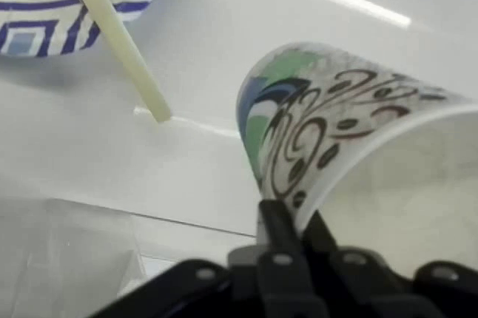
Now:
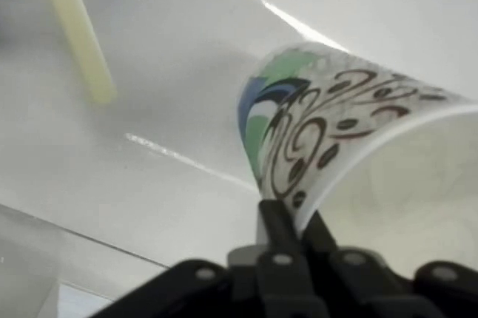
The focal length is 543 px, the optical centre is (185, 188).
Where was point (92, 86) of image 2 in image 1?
[154, 111]
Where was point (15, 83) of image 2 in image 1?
[83, 111]
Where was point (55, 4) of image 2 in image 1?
[120, 58]
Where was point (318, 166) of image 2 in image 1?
moved
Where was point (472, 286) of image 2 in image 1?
on the gripper
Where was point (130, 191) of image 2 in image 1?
[180, 177]
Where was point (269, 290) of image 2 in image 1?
on the gripper
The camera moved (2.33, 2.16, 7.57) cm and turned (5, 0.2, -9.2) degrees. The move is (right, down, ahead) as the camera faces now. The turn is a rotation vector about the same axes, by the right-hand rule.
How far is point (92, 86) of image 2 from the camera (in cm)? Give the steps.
In image 1: (154, 111)
Lens distortion: small
With the camera's turn undone = (154, 111) rotated by (-5, -0.2, 9.2) degrees = (161, 155)
Shift in x = 161 − 92 = 69 px
Pixels from centre = 161 − 185 = -24 px
Depth = (focal length × move right − pixels from centre × move ahead) ÷ shift = (543 × 2.33 − (-24) × 7.57) ÷ 69 = (1265.19 − (-181.68)) ÷ 69 = 1446.87 ÷ 69 = 21.0 cm
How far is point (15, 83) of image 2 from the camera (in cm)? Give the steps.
In image 1: (83, 111)
Lens distortion: small
With the camera's turn undone = (83, 111) rotated by (-5, -0.2, 9.2) degrees = (92, 143)
Shift in x = 92 − 15 = 77 px
Pixels from centre = 92 − 185 = -93 px
Depth = (focal length × move right − pixels from centre × move ahead) ÷ shift = (543 × 2.33 − (-93) × 7.57) ÷ 77 = (1265.19 − (-704.01)) ÷ 77 = 1969.2 ÷ 77 = 25.6 cm
